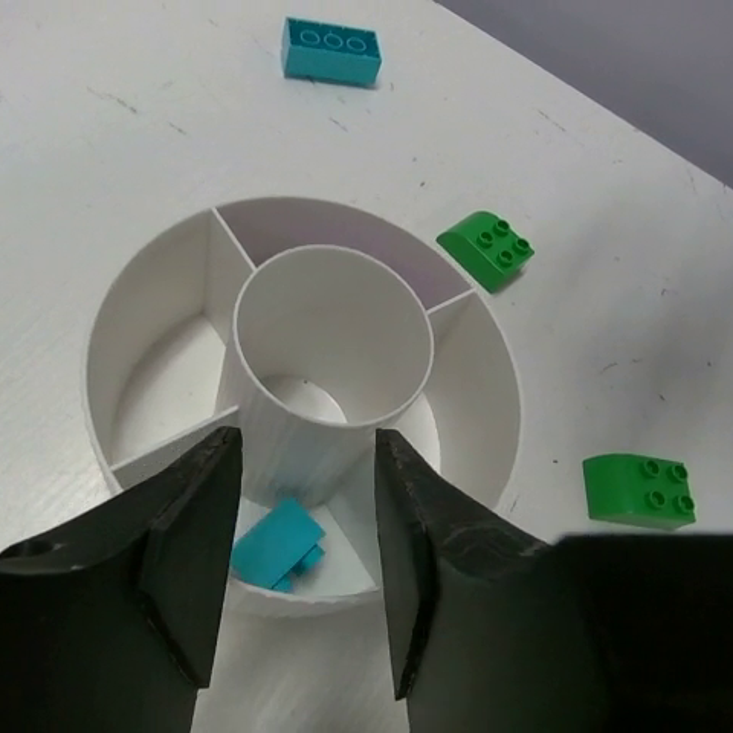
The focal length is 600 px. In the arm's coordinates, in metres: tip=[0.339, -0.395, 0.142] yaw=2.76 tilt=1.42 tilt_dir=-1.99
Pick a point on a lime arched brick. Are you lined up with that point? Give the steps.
Lime arched brick: pixel (483, 243)
Where the gripper would land if lowered vertically: (266, 517)
Offset right in the picture ~ 0.121 m
Offset up in the picture ~ 0.178 m
Picture right, in the arm's axes = (cos(yaw), sin(yaw)) = (cos(2.76), sin(2.76)) = (-0.928, 0.372)
Picture up, in the arm's axes = (-sin(yaw), cos(yaw)) = (-0.372, -0.928)
Move = offset right * picture right + offset up * picture up = 0.121 * (-0.928, 0.372) + 0.178 * (-0.372, -0.928) = (-0.179, -0.120) m
New position = tip + move = (0.339, -0.395) + (-0.179, -0.120) = (0.160, -0.515) m
Distance to move = sqrt((-0.179)**2 + (-0.120)**2) = 0.216 m
Lined up (within 0.02 m)? 0.216 >= 0.02, so no
